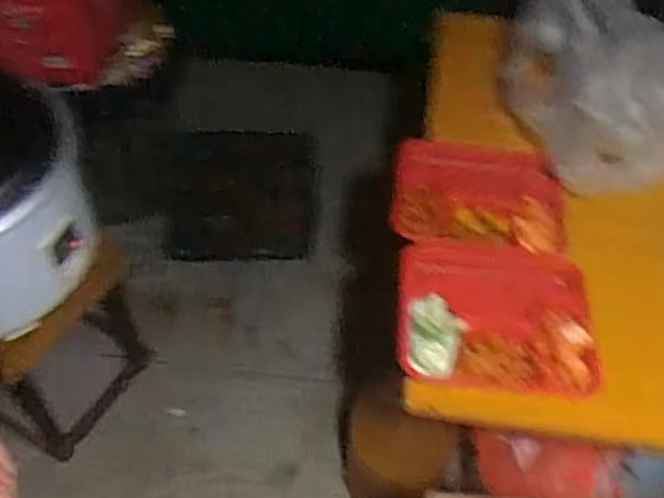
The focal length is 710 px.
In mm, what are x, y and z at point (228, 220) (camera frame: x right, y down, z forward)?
(-249, -69, 1722)

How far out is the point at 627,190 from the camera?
3.119ft

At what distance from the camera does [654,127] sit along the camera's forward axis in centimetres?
91.3

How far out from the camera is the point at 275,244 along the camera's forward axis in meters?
1.707

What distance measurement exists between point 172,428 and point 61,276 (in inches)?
21.94

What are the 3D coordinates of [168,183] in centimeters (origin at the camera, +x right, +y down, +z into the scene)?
(-39.0, -15.6, 170.0)

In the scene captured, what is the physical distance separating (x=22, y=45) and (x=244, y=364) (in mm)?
780

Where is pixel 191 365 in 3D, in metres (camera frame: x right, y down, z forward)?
(-0.306, 0.254, 1.557)

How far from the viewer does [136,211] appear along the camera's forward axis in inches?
67.59

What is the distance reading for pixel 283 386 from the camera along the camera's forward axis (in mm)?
1548

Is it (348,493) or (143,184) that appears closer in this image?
(348,493)

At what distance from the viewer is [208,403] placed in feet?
4.990

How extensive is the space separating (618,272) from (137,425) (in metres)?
1.012

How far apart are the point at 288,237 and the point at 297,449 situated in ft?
1.619

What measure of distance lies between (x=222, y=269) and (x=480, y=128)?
0.796 m

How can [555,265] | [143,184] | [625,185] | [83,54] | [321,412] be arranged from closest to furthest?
1. [555,265]
2. [625,185]
3. [83,54]
4. [321,412]
5. [143,184]

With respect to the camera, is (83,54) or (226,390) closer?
(83,54)

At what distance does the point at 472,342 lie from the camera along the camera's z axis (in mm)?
786

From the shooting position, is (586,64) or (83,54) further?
(83,54)

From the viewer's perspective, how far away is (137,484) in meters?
1.419

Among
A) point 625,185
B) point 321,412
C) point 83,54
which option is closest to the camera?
point 625,185

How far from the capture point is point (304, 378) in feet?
5.106

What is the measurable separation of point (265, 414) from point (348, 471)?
0.697 feet
